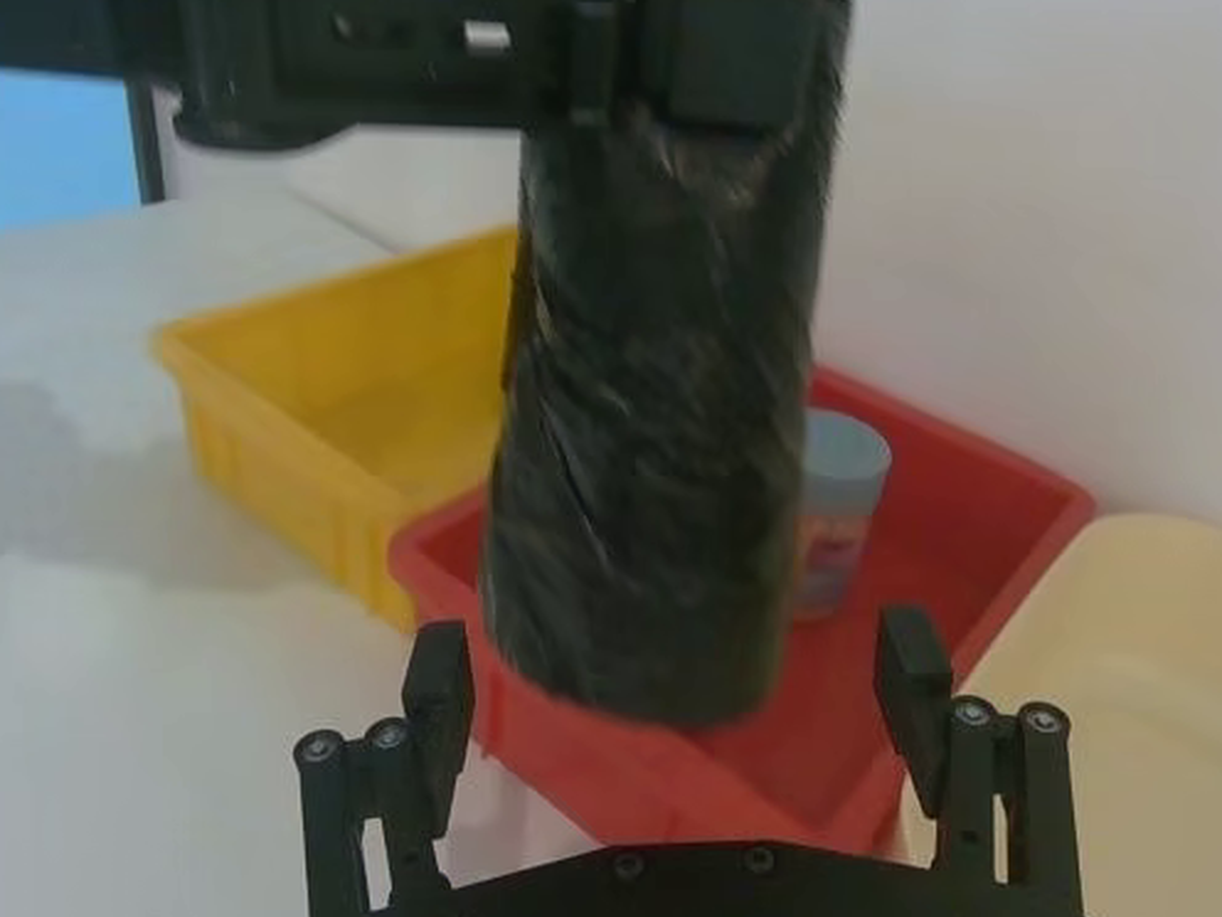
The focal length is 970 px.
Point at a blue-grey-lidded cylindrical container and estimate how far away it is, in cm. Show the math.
Pixel: (846, 449)
Endpoints: (839, 604), (850, 417)
Size in pixels = sqrt((850 - 839)^2 + (604 - 417)^2) = 187 px
Actual size ≈ 8.0 cm
Depth = focal length * actual size / size in pixels = 970 * 8.0 / 187 = 41.5 cm
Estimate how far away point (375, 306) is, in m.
0.496
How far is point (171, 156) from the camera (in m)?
0.847
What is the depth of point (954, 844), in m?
0.132
